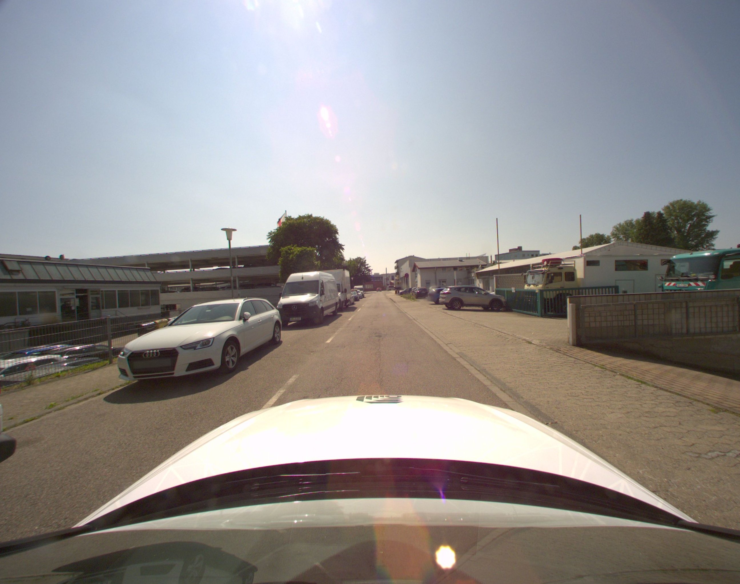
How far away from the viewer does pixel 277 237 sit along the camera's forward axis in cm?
3569

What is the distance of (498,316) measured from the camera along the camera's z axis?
1495cm

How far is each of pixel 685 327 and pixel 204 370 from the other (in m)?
10.6

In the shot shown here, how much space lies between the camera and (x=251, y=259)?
1780 inches

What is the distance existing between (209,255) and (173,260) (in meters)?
6.44

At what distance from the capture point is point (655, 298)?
673 cm

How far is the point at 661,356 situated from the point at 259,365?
380 inches

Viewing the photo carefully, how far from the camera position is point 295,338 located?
395 inches

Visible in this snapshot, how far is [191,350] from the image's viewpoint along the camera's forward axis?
4.90 metres

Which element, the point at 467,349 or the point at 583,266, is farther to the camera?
the point at 583,266

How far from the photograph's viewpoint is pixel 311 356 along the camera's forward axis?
23.1 ft

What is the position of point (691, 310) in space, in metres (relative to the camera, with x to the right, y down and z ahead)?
(7.61, 0.49, 6.65)

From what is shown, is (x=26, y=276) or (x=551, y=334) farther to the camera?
(x=26, y=276)

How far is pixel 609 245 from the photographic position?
25.4 meters

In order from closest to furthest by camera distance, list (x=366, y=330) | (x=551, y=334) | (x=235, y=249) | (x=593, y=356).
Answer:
1. (x=593, y=356)
2. (x=551, y=334)
3. (x=366, y=330)
4. (x=235, y=249)

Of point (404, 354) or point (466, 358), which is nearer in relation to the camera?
point (466, 358)

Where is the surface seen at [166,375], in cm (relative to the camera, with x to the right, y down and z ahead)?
(-351, 140, 464)

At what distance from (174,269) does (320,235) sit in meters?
32.0

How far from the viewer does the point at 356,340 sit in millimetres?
8996

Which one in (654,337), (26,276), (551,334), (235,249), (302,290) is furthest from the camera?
(235,249)

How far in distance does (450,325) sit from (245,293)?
123ft

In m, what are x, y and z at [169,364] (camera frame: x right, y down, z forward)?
(-3.49, 1.25, 4.70)

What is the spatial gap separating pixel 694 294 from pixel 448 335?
601 cm
